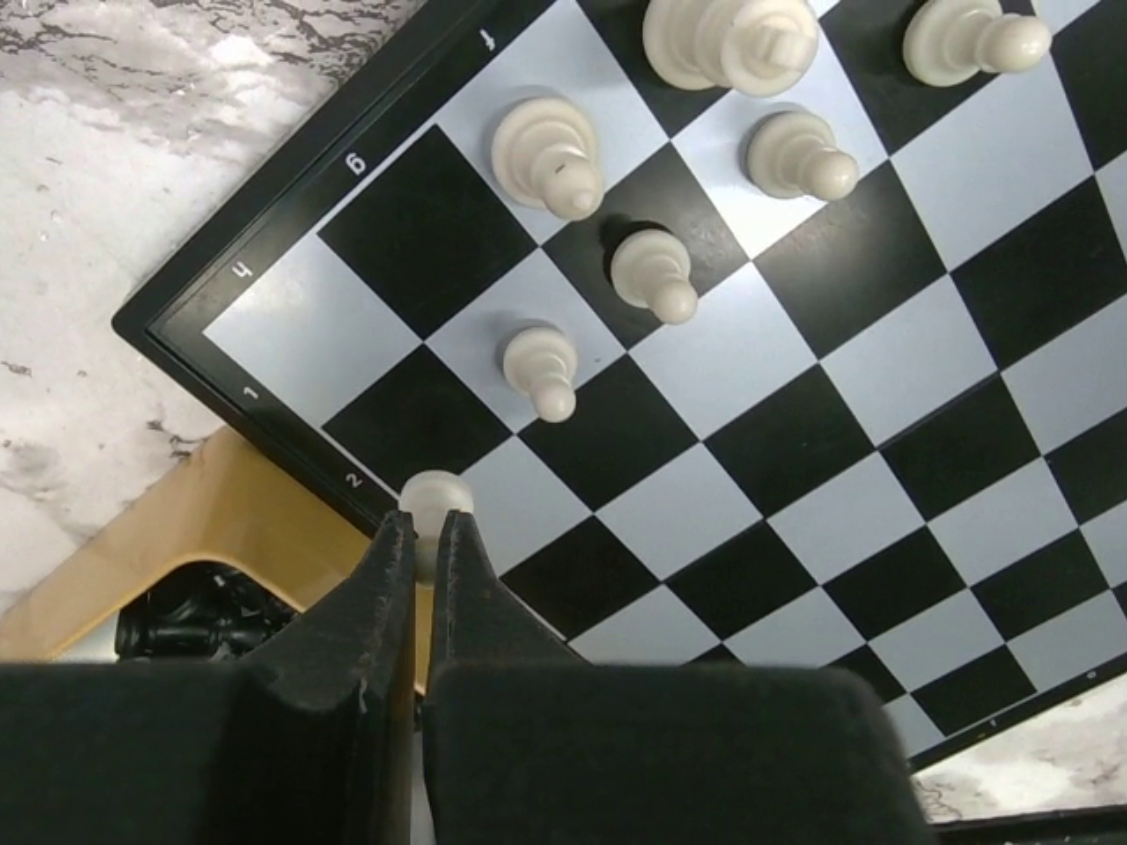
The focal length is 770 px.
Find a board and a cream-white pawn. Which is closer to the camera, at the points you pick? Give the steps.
Board: at (865, 479), depth ≈ 19.1 cm
Cream-white pawn: at (964, 39), depth ≈ 13.2 cm
Comparison: 13.2 < 19.1
Closer to the camera: cream-white pawn
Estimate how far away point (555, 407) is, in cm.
15.7
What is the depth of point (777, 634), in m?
0.220
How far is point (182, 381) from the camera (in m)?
0.165
